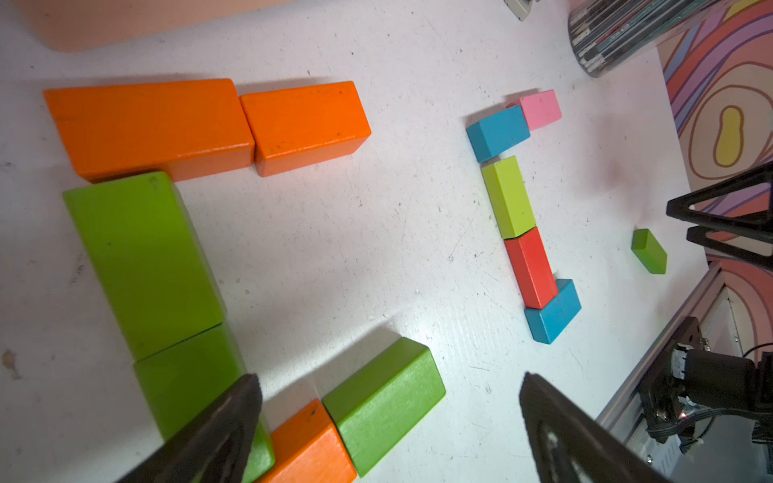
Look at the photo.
**Range to the orange block at (309, 447)?**
4.6 inches

**how long is the thing, the green block at (384, 401)**
2.3 inches

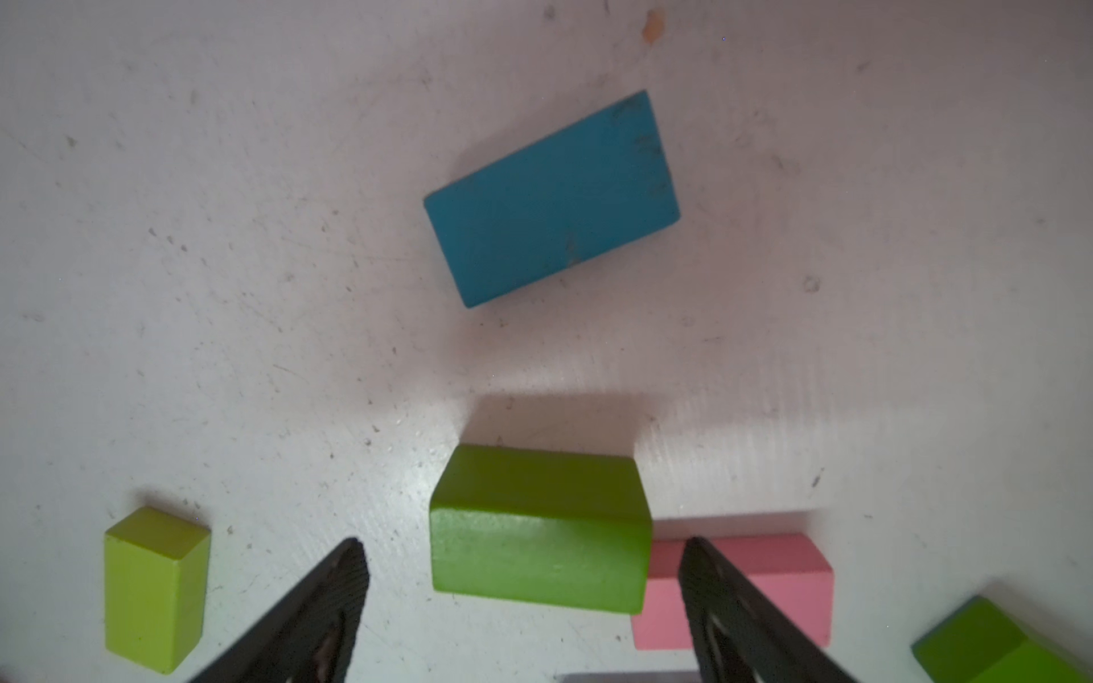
**Range to the loose green block at (538, 532)?**
4.2 inches

**how long is the thing, the blue block at (553, 198)**
2.4 inches

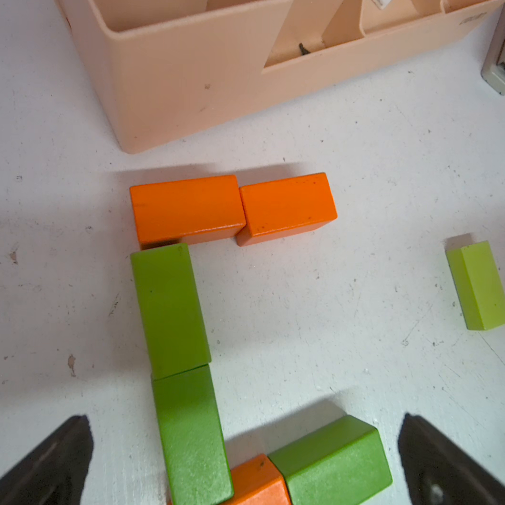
**Range to the building blocks at (169, 310)?**
6.2 inches

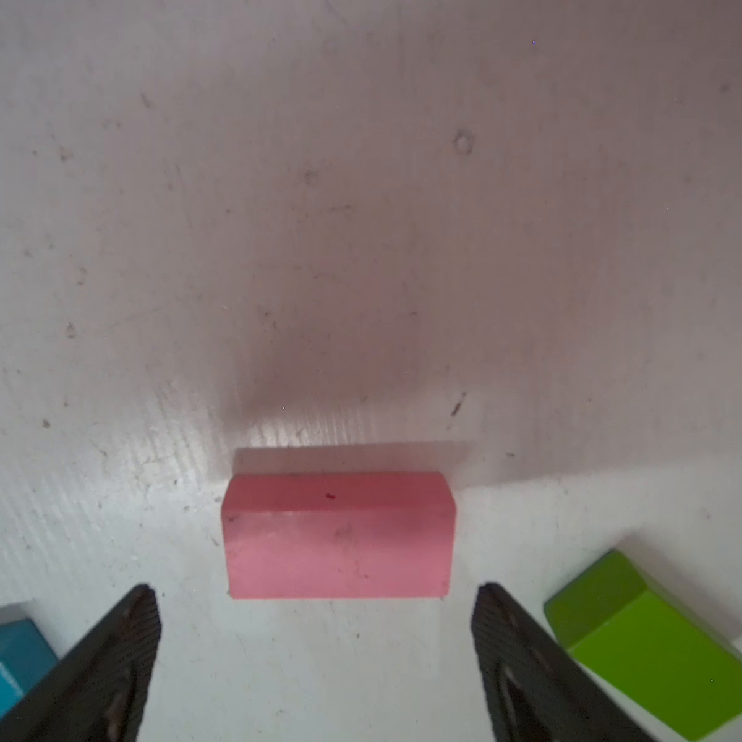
**Range to the pink block at (339, 539)?**
4.3 inches

